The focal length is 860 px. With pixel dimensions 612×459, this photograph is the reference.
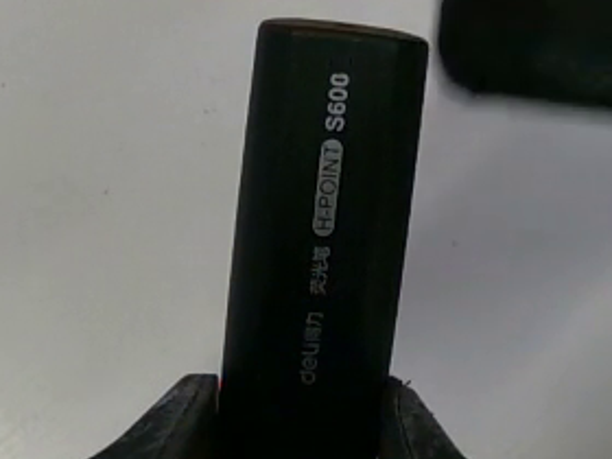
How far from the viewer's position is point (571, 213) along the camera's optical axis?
37.3 cm

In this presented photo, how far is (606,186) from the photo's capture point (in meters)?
0.381

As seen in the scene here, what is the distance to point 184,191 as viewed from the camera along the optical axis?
33.1 centimetres

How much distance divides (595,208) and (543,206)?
0.026 metres

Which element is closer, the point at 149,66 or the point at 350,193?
the point at 350,193

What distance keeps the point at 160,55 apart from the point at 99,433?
147 mm

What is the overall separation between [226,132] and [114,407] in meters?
0.114

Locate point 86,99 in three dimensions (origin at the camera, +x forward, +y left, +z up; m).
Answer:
(0.331, 0.082, 0.048)

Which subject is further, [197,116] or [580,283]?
[580,283]

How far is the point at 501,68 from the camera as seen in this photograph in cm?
7.3

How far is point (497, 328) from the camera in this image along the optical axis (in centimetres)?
34.9

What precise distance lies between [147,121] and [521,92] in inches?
10.80

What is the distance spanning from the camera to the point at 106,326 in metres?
0.309

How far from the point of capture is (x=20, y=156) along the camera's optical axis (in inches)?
12.55

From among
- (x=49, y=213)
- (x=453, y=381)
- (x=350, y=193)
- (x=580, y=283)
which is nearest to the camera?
(x=350, y=193)

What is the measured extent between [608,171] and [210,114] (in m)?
0.179

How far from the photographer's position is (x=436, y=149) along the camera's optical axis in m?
0.364

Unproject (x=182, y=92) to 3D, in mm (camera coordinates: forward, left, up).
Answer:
(342, 48, 52)

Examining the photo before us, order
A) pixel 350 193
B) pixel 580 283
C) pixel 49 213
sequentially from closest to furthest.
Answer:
1. pixel 350 193
2. pixel 49 213
3. pixel 580 283

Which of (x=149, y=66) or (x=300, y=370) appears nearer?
(x=300, y=370)

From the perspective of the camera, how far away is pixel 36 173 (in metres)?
0.318

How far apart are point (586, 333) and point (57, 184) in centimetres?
22.2

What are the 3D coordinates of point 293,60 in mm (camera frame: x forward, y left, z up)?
(123, 2, 23)
